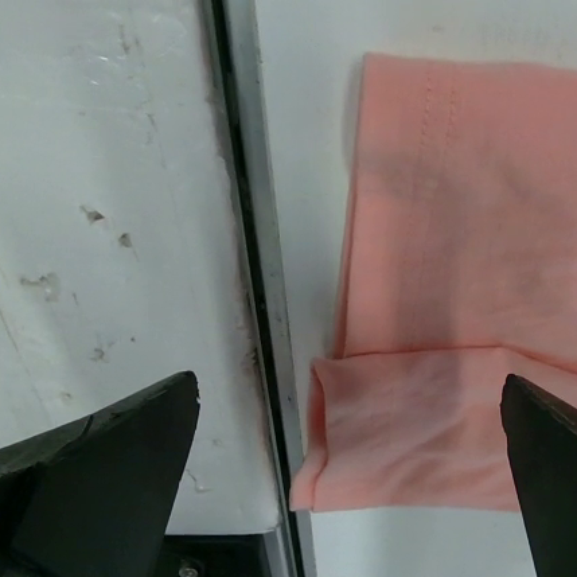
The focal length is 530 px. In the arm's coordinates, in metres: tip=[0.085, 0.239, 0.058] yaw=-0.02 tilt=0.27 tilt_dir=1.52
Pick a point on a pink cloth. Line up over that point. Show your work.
Pink cloth: pixel (573, 232)
Where the gripper would land: (352, 296)
Error right in the picture ≈ 0.074 m
Error up in the picture ≈ 0.024 m
Picture right, in the arm's axes = (cos(yaw), sin(yaw)) = (cos(-0.02), sin(-0.02)) = (1.000, -0.020)
Picture up, in the arm's axes = (-sin(yaw), cos(yaw)) = (0.020, 1.000)
Move = error right × picture right + error up × picture up = 0.074 × (1.000, -0.020) + 0.024 × (0.020, 1.000) = (0.074, 0.023) m
New position = tip + move = (0.085, 0.239) + (0.074, 0.023) = (0.159, 0.262) m
Distance to move = √(0.074² + 0.023²) = 0.077 m
Lined up to begin with (within 0.02 m)? 0.077 ≥ 0.02, so no
